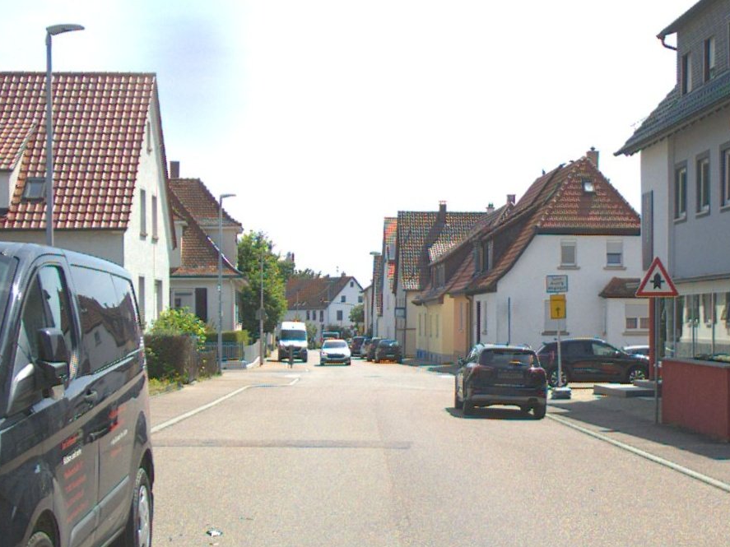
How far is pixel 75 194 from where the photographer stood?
133 ft

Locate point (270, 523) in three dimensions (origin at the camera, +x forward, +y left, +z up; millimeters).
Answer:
(11227, 803, -2017)

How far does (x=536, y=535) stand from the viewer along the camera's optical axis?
1075cm

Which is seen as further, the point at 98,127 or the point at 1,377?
the point at 98,127

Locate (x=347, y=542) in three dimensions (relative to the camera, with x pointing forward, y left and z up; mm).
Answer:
(10209, 131, -1979)

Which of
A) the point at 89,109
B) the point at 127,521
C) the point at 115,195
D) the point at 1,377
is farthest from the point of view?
the point at 89,109

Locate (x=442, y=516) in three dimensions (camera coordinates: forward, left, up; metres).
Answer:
(11.73, -0.69, -2.07)

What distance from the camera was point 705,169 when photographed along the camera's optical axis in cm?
3198

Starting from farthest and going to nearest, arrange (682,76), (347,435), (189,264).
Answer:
(189,264), (682,76), (347,435)

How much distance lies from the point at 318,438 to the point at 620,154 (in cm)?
1850

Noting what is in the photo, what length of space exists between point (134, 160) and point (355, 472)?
1088 inches

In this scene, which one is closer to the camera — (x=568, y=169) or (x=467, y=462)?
(x=467, y=462)

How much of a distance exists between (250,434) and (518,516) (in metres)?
10.6

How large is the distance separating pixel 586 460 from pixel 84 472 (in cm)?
1233

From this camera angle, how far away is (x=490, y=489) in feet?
46.6

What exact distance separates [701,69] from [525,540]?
24.2 meters

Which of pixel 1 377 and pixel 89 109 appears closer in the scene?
pixel 1 377

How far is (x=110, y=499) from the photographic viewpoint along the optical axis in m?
7.52

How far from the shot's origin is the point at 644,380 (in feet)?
122

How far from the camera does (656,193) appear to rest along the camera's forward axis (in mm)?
35726

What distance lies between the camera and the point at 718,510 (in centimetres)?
1268

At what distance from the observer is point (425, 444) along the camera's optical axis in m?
20.2

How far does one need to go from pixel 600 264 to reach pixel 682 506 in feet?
155
